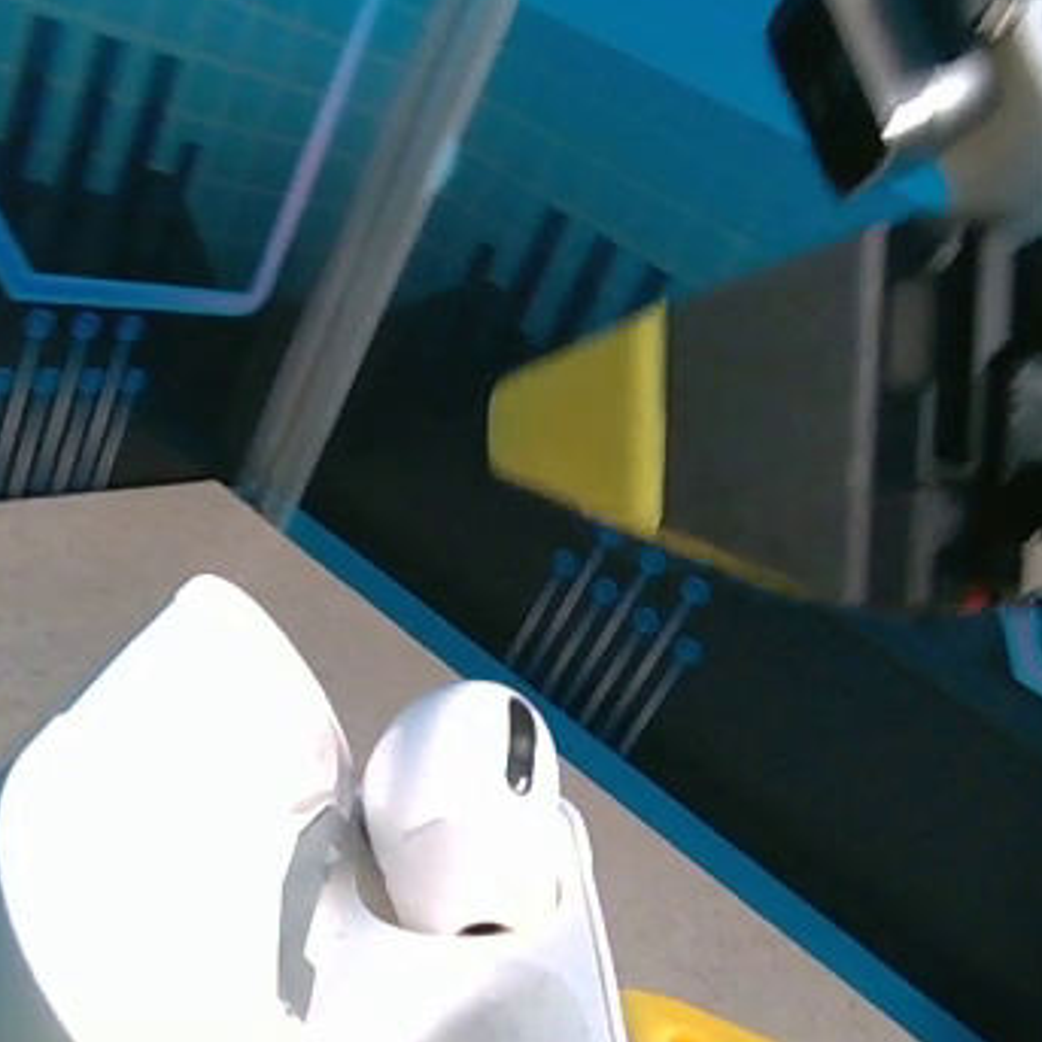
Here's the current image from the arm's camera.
To find the earbud seen at (460, 782) in the image after spotting the lid, should I look left or right?
right
If the lid were shoved straight toward the earbud seen at (460, 782), which way would it slide in the camera's view, right or left?
right
If the two vertical halves of the frame changed places, would the part of the charging case seen at (156, 973) be found to the right of the centre line?
yes
Which half of the frame is the worse place to drop a tool that must not touch the part of the charging case seen at (156, 973), left or right?
left
